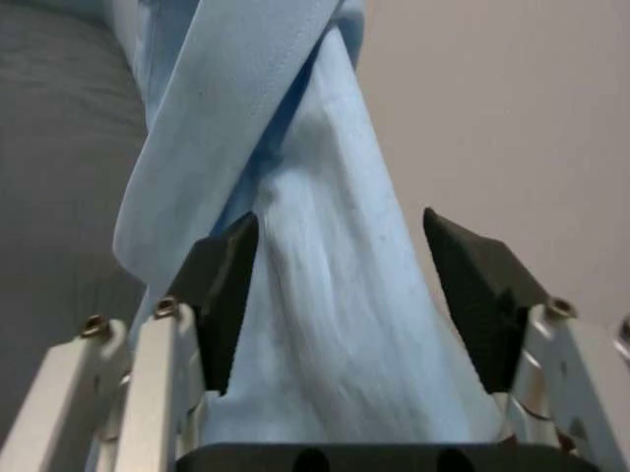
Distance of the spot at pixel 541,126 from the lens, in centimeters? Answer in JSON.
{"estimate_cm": 55}

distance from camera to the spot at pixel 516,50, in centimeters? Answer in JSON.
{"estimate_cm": 56}

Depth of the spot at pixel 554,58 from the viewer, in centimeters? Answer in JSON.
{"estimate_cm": 53}

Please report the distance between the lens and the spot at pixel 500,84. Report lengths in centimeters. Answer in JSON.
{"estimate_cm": 58}

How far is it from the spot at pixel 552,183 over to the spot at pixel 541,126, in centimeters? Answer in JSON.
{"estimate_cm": 8}

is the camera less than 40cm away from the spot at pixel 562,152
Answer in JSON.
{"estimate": false}

